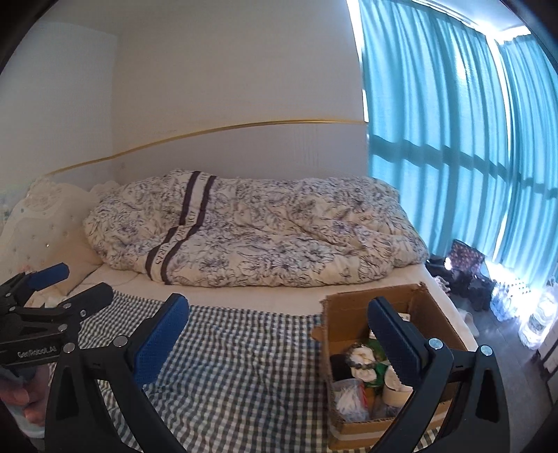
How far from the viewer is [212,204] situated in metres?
1.073

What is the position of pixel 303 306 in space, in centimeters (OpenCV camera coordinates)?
(7.1, 20.6, 59.1)

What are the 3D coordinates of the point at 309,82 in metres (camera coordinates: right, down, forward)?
(0.195, -0.954, 1.094)

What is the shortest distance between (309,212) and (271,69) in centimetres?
100.5

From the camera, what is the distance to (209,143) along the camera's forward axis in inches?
51.73

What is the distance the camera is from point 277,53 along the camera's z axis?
102.6 cm

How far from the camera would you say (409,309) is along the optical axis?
0.398 meters

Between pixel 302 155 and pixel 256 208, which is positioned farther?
pixel 302 155

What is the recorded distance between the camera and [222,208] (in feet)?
3.542

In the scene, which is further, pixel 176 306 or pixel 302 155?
pixel 302 155

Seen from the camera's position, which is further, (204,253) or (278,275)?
(204,253)

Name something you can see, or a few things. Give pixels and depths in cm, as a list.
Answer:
- checked cloth (244,355): 44.2 cm

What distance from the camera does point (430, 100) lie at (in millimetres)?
1029

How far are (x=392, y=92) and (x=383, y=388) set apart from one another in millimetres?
1592

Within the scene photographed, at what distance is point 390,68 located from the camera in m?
0.996

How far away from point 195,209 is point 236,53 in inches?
43.57

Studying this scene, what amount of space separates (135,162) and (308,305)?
5.627 ft

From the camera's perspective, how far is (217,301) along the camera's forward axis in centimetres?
64.1
